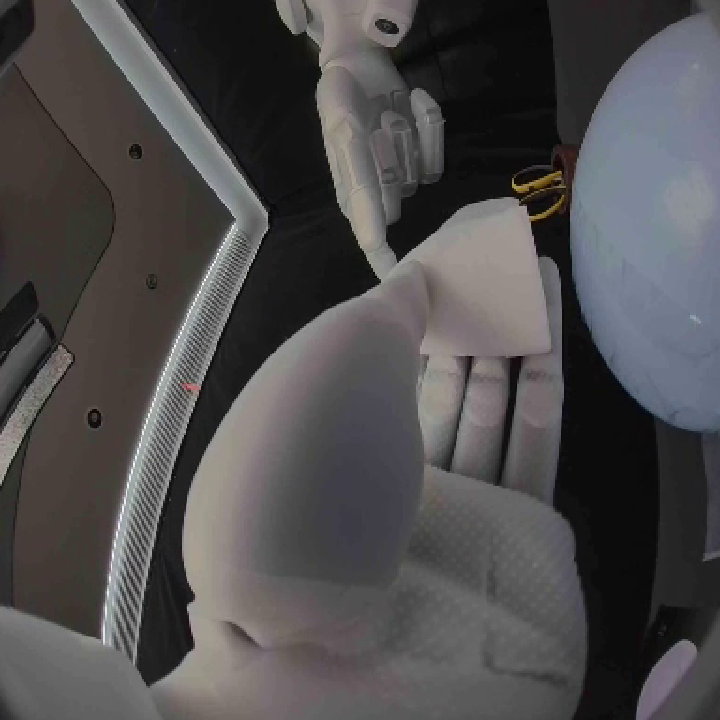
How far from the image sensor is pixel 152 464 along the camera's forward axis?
3.102 feet

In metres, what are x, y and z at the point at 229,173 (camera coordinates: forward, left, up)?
(1.178, 0.751, 0.847)

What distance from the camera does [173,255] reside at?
102.5cm

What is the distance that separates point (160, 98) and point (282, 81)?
2.313 ft

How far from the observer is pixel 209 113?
0.969 m

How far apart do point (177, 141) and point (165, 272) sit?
574 millimetres

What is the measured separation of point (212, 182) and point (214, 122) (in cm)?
28.9

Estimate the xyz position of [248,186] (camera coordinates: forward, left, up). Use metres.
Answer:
(1.283, 0.670, 0.823)

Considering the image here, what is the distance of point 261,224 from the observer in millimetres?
1400

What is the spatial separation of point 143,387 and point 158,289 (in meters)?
0.389

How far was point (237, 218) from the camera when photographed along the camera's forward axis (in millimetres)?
1270

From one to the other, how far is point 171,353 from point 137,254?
0.431m

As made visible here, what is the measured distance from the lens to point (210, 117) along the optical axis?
3.230 ft

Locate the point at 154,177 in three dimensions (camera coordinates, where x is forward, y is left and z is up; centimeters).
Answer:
(87.5, 103.0, 71.0)

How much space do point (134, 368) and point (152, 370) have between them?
96mm

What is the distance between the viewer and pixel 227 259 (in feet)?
4.057

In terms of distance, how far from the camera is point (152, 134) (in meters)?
0.808

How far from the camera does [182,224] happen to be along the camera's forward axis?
103.8cm
